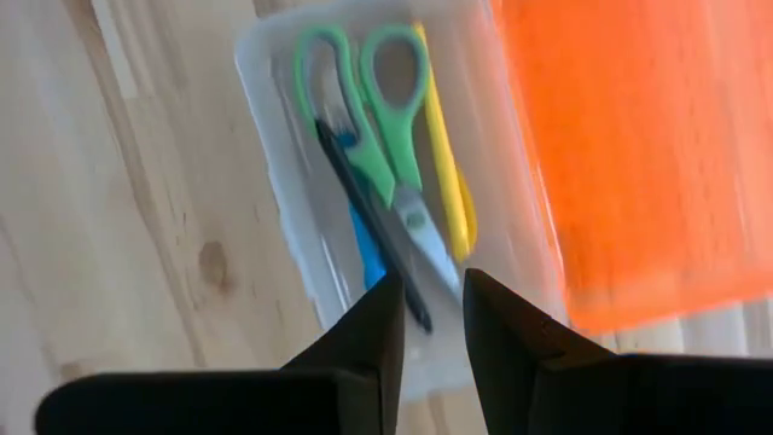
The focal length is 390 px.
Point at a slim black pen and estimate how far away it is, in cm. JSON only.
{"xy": [333, 151], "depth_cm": 20.8}
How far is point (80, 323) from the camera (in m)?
0.239
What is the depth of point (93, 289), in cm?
23.7
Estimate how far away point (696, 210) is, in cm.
24.0
